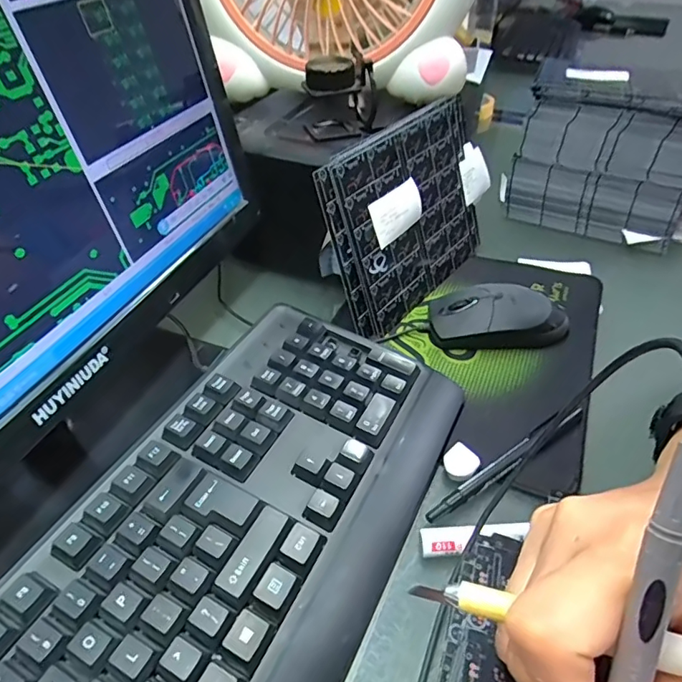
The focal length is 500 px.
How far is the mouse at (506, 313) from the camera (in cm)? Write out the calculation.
Edges: (428, 319), (566, 313)
Actual size across the view ~ 11.3 cm
Size in the image = sqrt((566 - 428)**2 + (319 - 313)**2) = 138 px
Distance = focal length * actual size / size in the image = 500 * 11.3 / 138 = 40.9 cm
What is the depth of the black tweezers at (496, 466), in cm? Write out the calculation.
Edges: (426, 519), (581, 408)
Actual size across the view ~ 12.4 cm
Size in the image = sqrt((581 - 426)**2 + (519 - 408)**2) = 191 px
Distance = focal length * actual size / size in the image = 500 * 12.4 / 191 = 32.5 cm
